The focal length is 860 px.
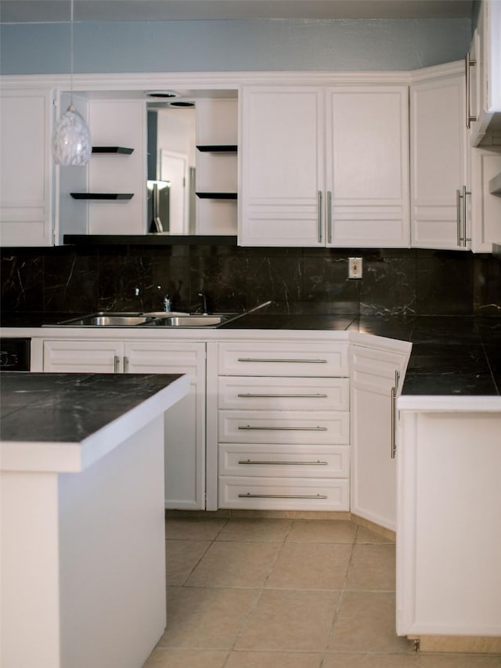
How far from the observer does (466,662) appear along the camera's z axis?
2604 millimetres

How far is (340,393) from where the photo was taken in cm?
401

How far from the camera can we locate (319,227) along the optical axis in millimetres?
4406

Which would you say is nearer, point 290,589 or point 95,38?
point 290,589

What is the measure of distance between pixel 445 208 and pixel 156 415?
7.59 feet

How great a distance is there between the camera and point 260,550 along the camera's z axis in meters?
3.71

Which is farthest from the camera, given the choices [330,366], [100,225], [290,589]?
[100,225]

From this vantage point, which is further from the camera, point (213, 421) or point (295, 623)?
point (213, 421)

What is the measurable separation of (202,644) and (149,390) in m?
0.88

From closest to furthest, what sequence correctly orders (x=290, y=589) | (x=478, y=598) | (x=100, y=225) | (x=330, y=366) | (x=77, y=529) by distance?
(x=77, y=529), (x=478, y=598), (x=290, y=589), (x=330, y=366), (x=100, y=225)

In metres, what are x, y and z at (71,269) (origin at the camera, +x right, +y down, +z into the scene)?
(-1.02, -0.37, 4.91)

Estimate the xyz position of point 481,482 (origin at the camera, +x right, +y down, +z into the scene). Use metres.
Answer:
(0.69, 0.44, 2.55)

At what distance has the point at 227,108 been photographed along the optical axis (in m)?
4.64

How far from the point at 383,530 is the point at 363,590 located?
2.04 ft

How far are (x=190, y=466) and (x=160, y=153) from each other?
173 cm

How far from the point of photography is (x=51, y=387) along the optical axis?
2.55 m

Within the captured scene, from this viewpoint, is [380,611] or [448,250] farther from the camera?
[448,250]

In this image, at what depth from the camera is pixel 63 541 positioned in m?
1.96

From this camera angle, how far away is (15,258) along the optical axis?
4938mm

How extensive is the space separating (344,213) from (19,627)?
2.94 m

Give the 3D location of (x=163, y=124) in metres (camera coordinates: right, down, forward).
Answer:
(-0.47, -1.15, 4.70)

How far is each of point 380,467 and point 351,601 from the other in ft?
2.60

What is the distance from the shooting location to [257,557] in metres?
3.61
